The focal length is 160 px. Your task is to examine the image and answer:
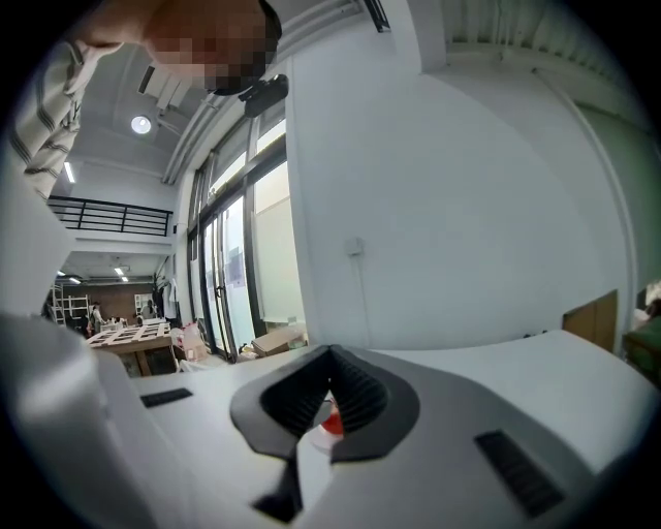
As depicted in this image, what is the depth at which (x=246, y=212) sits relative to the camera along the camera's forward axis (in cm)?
163.7

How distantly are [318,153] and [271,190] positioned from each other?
90.8cm

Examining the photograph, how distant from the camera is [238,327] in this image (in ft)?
5.935

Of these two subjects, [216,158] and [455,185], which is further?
[216,158]

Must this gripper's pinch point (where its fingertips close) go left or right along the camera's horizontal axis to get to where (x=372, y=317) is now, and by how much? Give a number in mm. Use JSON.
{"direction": "right", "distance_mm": 205}

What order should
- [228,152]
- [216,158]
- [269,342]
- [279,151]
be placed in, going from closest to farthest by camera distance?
[269,342], [279,151], [228,152], [216,158]

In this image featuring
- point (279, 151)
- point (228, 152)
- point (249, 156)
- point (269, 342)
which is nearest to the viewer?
point (269, 342)

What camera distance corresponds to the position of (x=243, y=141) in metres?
2.012

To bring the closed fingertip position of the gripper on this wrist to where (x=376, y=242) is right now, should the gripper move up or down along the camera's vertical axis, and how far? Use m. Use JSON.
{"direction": "up", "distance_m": 0.167}

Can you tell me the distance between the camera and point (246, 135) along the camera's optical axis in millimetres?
1986

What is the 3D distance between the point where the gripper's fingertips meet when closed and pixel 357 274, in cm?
68.2

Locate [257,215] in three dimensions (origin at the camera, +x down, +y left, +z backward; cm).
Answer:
(-58.3, 85.9, -166.4)

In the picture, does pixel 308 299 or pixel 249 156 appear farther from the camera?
pixel 249 156

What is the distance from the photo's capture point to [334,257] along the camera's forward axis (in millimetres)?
837

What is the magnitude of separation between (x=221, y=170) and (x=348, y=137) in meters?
2.800

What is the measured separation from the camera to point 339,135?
2.730ft

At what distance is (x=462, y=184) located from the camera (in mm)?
544

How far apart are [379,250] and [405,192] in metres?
0.309

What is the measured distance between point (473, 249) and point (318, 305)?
2.685 feet

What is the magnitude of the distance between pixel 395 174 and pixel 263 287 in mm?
1533

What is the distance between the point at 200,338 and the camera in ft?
6.901

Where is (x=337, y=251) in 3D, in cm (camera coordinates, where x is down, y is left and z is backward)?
(-7.6, -2.8, -82.9)

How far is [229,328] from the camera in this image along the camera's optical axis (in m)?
1.879

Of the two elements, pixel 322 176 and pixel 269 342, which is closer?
pixel 269 342

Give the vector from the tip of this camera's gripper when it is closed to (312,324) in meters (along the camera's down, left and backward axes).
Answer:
(0.293, 0.107, -0.770)

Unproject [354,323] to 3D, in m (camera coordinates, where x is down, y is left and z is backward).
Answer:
(0.300, -0.118, -0.774)

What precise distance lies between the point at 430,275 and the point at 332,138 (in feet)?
3.275
